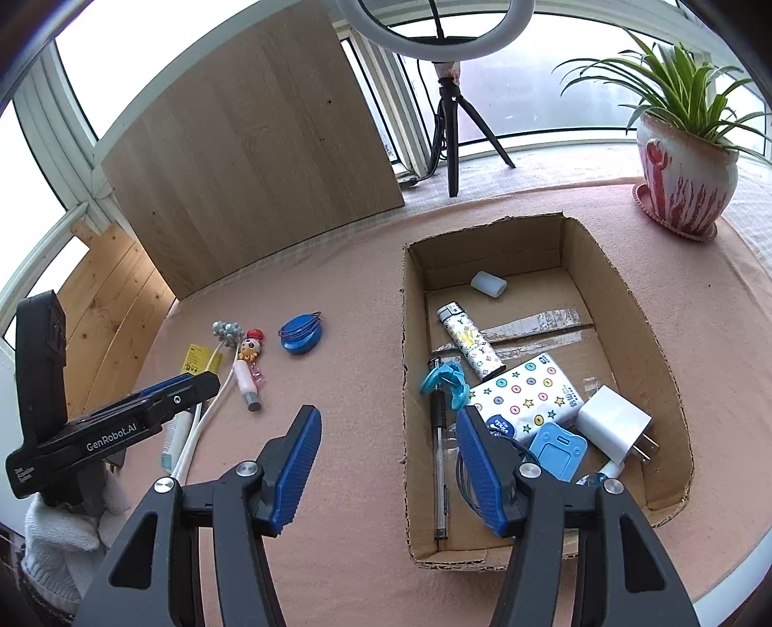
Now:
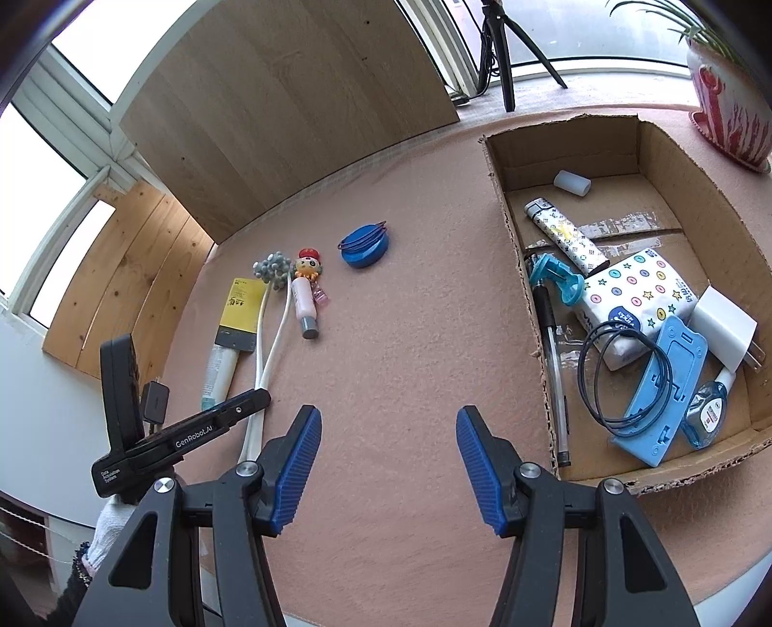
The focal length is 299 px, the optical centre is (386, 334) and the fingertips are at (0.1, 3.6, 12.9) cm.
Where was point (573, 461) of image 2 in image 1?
[450, 536]
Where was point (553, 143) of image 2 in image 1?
[473, 246]
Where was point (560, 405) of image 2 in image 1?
[440, 492]
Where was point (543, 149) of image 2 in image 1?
[463, 251]
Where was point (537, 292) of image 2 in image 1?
[434, 394]
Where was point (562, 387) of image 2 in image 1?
[444, 477]
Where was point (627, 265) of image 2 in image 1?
[516, 373]
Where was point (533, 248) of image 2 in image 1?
[439, 351]
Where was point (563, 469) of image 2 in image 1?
[442, 541]
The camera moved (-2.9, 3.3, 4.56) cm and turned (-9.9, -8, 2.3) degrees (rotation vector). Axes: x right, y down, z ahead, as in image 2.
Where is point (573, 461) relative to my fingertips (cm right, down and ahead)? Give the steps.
Same point in image 1: (450, 536)
Lens distortion: too large to triangulate
Estimated depth ~ 12.7 cm
Right of the camera ~ 10.1 cm
Down from the camera ~ 6.9 cm
From the fingertips = (right, down, depth) - fingertips = (10.1, 6.9, 12.7) - (0.1, 3.6, 12.9) = (10.0, 3.3, -0.2) cm
Between the fingers? no
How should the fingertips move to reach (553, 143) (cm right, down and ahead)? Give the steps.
Same point in image 1: (473, 246)
Lens distortion: too large to triangulate
Estimated depth ~ 18.3 cm
Right of the camera ~ 14.0 cm
Down from the camera ~ -16.0 cm
From the fingertips = (right, down, depth) - fingertips = (14.0, -16.0, 18.3) - (0.1, 3.6, 12.9) = (13.9, -19.6, 5.4) cm
Between the fingers? no
